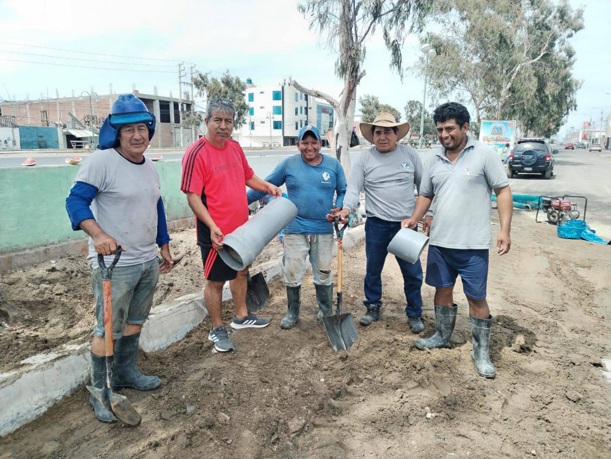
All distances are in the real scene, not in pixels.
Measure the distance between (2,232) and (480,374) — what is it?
5194mm

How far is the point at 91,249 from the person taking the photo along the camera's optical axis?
94.2 inches

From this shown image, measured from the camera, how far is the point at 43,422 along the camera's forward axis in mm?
2393

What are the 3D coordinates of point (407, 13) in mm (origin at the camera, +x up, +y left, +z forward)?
(4398, -2069, 8328)

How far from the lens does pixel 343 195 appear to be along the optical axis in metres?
3.65

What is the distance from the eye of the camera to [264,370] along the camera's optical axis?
293cm

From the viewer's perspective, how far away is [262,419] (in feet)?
7.88

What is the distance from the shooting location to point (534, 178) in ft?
59.1

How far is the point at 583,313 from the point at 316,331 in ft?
8.95

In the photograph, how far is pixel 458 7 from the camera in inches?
854

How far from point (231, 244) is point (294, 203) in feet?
2.56

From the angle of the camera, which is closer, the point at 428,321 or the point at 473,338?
the point at 473,338

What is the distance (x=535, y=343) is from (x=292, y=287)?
206 centimetres

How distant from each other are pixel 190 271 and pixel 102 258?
2919 mm

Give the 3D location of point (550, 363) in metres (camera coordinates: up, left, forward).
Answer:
(-0.99, -1.81, 3.03)

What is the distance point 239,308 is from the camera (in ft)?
11.8

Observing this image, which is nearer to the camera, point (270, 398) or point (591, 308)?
point (270, 398)

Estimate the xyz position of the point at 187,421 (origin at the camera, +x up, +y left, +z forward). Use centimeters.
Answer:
(-112, 69, 238)

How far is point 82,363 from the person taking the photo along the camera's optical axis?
8.72ft

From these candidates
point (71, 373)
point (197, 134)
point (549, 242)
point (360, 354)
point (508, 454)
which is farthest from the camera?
point (197, 134)

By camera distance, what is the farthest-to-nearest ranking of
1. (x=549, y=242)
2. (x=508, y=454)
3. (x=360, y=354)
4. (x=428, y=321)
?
(x=549, y=242) → (x=428, y=321) → (x=360, y=354) → (x=508, y=454)

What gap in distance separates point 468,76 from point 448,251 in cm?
2366
